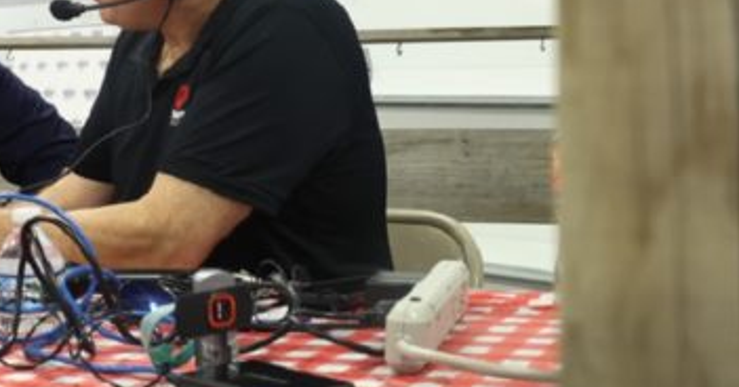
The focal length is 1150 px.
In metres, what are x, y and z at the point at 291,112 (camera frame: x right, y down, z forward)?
(-0.10, -0.10, 1.45)

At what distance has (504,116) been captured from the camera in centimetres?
360

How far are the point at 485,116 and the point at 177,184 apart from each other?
237 cm

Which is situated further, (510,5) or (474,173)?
(510,5)

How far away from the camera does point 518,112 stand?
3.56 metres

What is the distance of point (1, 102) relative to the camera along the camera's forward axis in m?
2.04

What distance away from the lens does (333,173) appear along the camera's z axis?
1.54 metres

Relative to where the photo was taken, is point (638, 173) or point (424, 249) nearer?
point (638, 173)

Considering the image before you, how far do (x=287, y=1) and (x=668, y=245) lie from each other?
4.00 feet

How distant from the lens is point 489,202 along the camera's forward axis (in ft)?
8.23

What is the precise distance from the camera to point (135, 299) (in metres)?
1.16

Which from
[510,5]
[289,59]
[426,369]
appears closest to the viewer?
[426,369]

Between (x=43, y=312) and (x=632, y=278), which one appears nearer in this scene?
(x=632, y=278)

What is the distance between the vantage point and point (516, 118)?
11.7ft

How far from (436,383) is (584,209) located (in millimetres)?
539

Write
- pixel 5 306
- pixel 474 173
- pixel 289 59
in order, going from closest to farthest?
1. pixel 5 306
2. pixel 289 59
3. pixel 474 173

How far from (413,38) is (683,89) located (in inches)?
90.7

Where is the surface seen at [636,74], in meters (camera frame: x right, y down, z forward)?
(0.08, -0.04, 0.36)

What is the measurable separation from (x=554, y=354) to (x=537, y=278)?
2.73 m

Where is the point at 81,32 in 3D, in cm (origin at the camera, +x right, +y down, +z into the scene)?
(-140, -78, 545)

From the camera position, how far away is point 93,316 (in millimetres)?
1044

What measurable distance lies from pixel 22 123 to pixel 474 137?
0.98 metres

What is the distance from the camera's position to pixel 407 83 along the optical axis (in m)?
3.89
